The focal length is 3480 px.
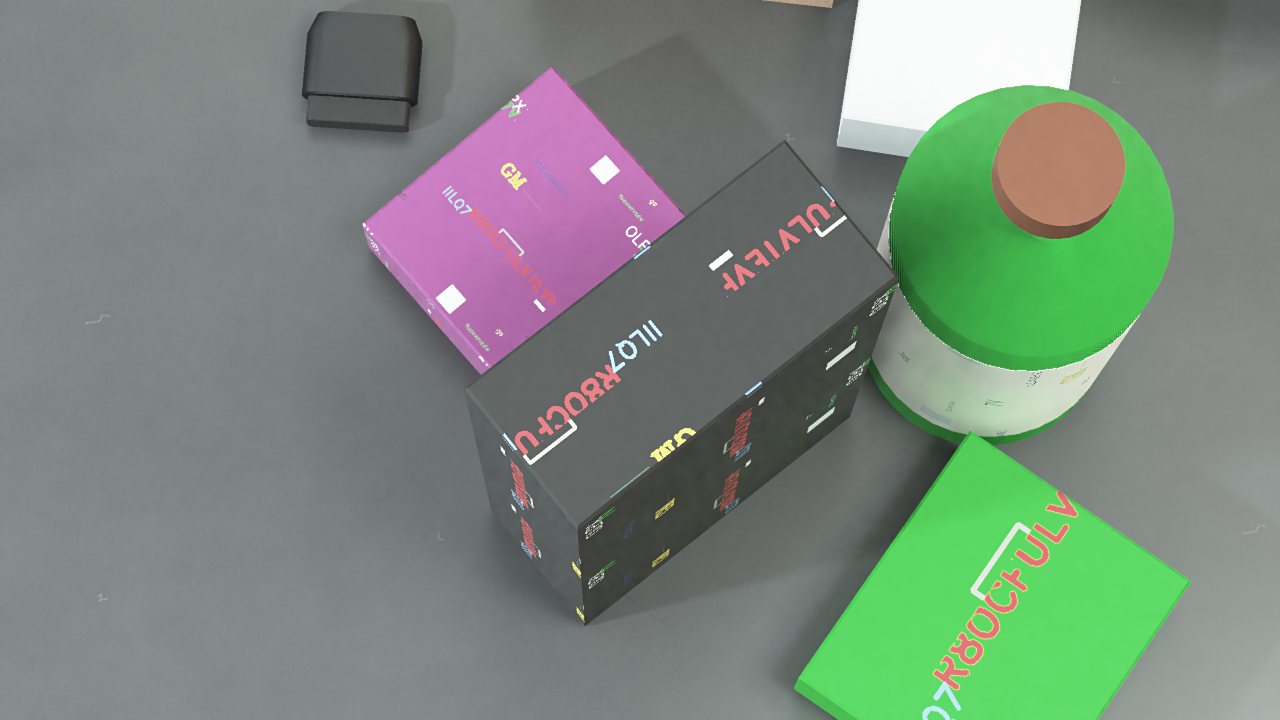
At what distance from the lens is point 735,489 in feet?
3.09

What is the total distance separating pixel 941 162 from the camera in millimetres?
856

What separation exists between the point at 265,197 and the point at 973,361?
0.750 ft

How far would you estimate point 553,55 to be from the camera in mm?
1005

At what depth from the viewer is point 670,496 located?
86.0 cm

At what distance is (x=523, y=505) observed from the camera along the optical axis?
877 millimetres

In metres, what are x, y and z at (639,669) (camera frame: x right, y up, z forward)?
(0.000, -0.086, 0.970)

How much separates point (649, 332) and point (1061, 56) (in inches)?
8.57

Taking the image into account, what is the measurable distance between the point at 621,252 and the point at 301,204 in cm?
9.8

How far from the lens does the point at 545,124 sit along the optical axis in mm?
970

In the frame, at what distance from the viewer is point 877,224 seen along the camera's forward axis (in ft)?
3.27

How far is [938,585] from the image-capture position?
946 millimetres

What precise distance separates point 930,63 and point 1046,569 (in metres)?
0.14

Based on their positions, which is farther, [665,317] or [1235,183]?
[1235,183]

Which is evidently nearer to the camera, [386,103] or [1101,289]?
[1101,289]

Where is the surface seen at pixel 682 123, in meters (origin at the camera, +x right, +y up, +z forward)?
(0.012, 0.068, 1.001)

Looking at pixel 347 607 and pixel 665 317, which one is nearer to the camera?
pixel 665 317
